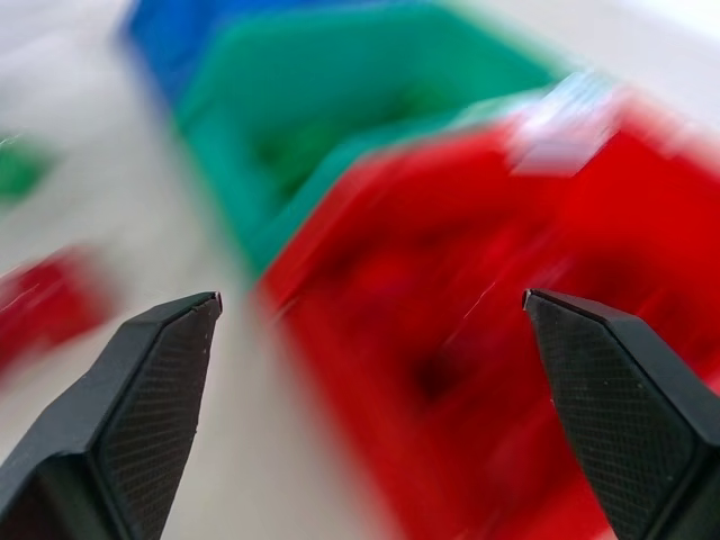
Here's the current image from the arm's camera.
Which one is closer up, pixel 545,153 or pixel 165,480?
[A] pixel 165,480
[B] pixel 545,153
[A] pixel 165,480

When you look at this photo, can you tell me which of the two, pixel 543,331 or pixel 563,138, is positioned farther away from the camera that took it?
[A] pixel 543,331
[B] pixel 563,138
[B] pixel 563,138

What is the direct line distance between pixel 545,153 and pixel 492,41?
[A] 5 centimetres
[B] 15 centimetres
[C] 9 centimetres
[C] 9 centimetres

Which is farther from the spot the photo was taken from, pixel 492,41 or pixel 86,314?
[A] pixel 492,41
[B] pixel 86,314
[A] pixel 492,41

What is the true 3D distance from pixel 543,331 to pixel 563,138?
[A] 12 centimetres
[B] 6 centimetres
[A] 12 centimetres

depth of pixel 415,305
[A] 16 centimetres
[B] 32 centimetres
[A] 16 centimetres

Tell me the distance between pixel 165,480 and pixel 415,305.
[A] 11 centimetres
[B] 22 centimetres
[A] 11 centimetres

